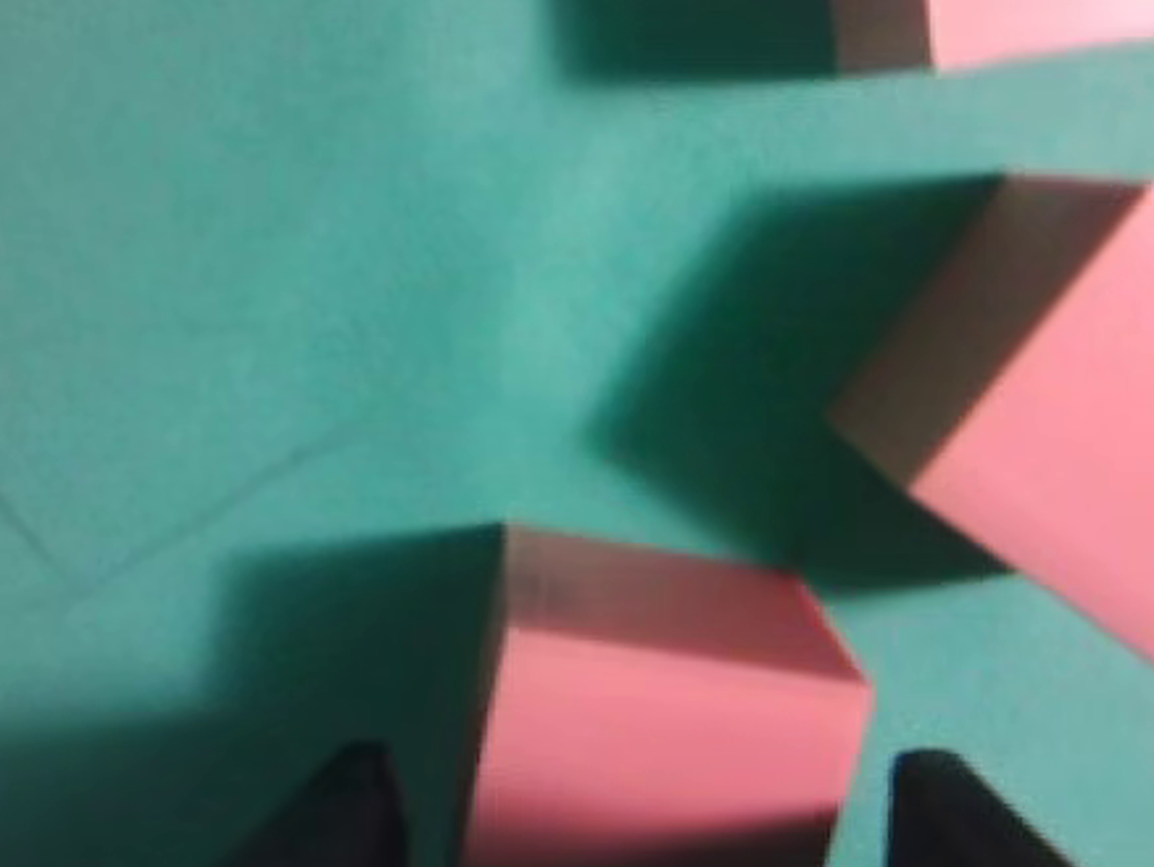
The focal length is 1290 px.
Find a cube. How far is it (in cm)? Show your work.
Pixel: (652, 762)
Opposite edges: (478, 740), (845, 798)
Size in pixels = sqrt((845 - 478)^2 + (798 - 740)^2) = 372 px
Physical size: about 3.0 cm
Distance = focal length * physical size / size in pixels = 1290 * 3.0 / 372 = 10.4 cm
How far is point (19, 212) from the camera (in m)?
0.12
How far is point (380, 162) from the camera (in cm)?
12.0
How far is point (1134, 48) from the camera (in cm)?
12.6
